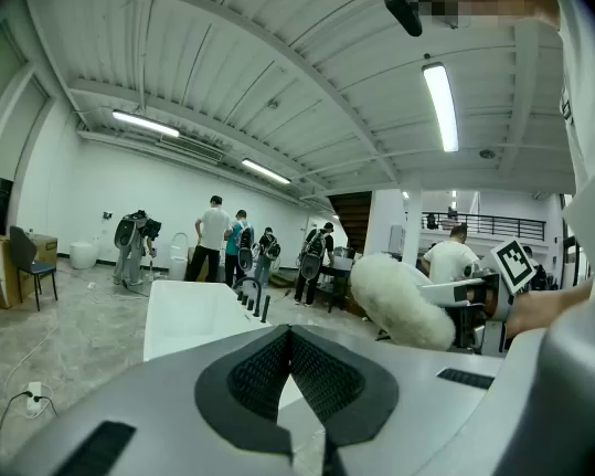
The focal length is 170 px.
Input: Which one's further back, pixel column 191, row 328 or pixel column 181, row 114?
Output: pixel column 181, row 114
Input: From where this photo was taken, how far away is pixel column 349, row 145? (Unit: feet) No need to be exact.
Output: 8
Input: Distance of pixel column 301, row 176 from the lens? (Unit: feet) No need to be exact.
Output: 11
